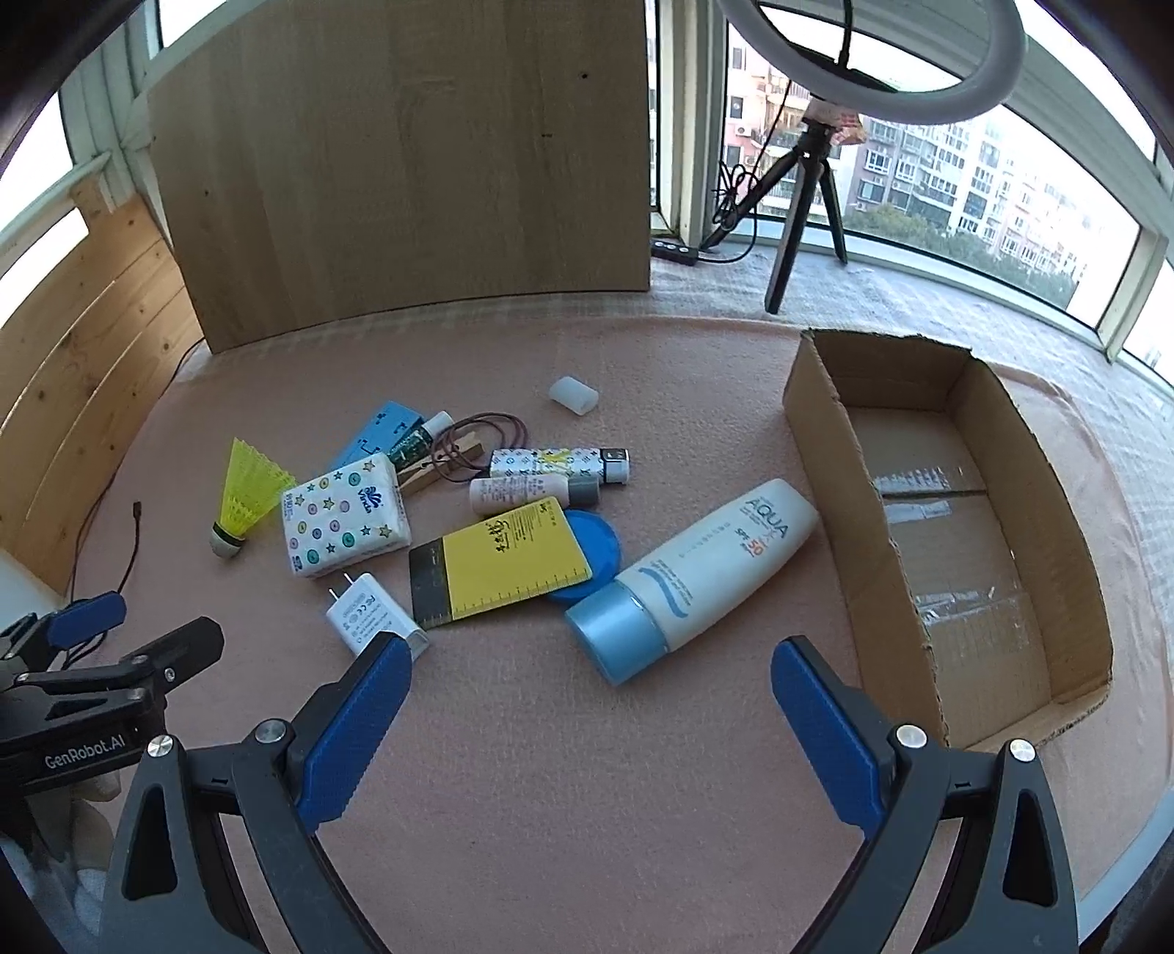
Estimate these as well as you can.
A gripper closing on the tube located at (695, 577) needs an opening of about 4.4 centimetres.
The camera is separated from the cardboard box located at (968, 574) by 21.0 centimetres.
The distance between the lens and the blue round lid is 23.3 centimetres.
